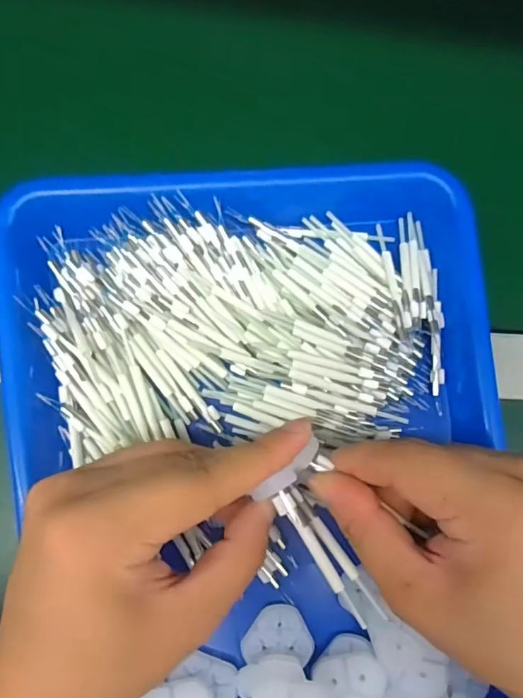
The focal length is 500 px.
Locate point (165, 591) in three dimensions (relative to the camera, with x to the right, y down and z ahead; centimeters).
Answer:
(-3.4, 9.0, 17.1)

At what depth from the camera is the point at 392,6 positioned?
0.78m

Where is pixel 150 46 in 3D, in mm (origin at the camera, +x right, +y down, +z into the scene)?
(-196, -547, 1116)

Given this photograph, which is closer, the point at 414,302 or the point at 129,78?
the point at 414,302

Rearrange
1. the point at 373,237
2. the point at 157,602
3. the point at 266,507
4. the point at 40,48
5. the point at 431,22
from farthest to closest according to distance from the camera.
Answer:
the point at 40,48
the point at 431,22
the point at 373,237
the point at 266,507
the point at 157,602

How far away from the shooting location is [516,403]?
1.032 feet

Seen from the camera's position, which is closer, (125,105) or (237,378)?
(237,378)

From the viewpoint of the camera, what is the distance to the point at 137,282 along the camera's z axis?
26.9 cm

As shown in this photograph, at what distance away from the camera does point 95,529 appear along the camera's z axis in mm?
155

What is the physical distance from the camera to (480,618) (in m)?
0.16

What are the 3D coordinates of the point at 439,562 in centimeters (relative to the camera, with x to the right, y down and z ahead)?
(6.9, 8.3, 17.3)

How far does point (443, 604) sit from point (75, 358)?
20.4 cm

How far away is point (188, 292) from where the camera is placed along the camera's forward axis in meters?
0.27

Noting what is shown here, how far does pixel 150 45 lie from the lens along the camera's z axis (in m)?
1.12

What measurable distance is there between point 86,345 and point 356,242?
0.15 m

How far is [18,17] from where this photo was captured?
3.279 ft

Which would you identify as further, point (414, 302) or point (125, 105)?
point (125, 105)

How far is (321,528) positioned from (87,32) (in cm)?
112.4

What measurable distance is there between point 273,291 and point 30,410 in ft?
0.45

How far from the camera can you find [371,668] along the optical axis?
8.63 inches

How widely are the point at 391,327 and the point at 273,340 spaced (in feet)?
0.21

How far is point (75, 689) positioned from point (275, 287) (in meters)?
0.20

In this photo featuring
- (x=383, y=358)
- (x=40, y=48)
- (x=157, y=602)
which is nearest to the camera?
(x=157, y=602)
